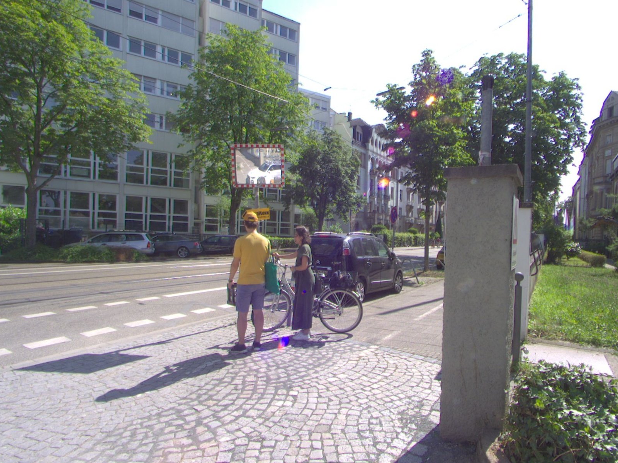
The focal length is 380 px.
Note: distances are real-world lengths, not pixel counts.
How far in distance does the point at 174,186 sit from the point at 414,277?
24.9 metres

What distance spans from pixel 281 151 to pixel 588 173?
75.0 metres

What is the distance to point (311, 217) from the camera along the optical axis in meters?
47.4

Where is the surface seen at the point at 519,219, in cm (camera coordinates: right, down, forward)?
(148, -8, 259)

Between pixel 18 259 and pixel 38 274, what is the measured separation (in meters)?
6.65

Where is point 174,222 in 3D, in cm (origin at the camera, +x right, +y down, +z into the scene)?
(-1156, -72, 3352)

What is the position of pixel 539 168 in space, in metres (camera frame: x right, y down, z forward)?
(15.54, -4.07, 24.71)

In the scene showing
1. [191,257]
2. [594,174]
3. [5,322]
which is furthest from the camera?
[594,174]

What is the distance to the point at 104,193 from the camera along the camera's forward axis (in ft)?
101

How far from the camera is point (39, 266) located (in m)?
15.8

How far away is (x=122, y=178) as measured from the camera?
103 ft

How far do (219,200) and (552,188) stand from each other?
96.8 feet

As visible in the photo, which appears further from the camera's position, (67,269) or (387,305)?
(67,269)

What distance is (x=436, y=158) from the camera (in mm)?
15007

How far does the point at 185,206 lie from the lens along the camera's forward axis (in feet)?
118

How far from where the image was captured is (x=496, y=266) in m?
2.59

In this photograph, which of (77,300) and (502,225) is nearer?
(502,225)

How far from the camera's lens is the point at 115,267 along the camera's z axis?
15.8 metres

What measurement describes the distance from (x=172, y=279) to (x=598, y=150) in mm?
60394

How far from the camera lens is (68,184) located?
29.6 metres

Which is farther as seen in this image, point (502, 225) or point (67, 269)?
point (67, 269)

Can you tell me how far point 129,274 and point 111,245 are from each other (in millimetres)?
7033

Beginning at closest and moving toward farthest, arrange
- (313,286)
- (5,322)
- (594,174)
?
(313,286) < (5,322) < (594,174)
